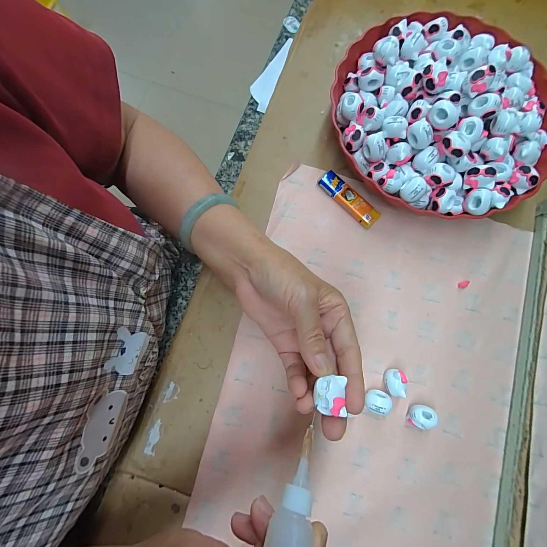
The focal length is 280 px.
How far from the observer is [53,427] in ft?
0.538

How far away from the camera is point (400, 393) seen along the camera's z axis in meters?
0.265

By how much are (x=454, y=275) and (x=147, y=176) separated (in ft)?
1.110

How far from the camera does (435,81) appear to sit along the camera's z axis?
25.2cm

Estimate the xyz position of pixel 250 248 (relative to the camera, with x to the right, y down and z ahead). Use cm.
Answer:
(-1.8, -2.2, 23.1)

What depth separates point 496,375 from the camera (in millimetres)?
283

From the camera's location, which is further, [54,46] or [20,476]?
[54,46]

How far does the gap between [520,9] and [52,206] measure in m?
0.598

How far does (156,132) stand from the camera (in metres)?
0.282

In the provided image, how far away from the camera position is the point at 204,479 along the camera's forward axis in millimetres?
269

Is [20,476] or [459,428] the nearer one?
[20,476]

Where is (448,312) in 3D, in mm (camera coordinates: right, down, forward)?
(191, 42, 295)

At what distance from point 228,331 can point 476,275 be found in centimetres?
28.2

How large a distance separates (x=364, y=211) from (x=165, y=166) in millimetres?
212

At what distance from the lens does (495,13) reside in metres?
0.353

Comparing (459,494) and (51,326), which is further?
(459,494)

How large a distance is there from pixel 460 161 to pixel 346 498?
343 mm

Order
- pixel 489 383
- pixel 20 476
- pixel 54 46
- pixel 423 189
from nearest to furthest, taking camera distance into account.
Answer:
pixel 20 476
pixel 54 46
pixel 423 189
pixel 489 383

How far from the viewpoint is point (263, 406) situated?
0.282 metres

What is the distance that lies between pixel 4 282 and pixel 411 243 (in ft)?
1.105

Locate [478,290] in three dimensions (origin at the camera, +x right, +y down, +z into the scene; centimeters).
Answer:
(22.7, 1.8, 29.7)

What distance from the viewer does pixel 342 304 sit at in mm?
218

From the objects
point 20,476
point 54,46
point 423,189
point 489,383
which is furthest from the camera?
point 489,383
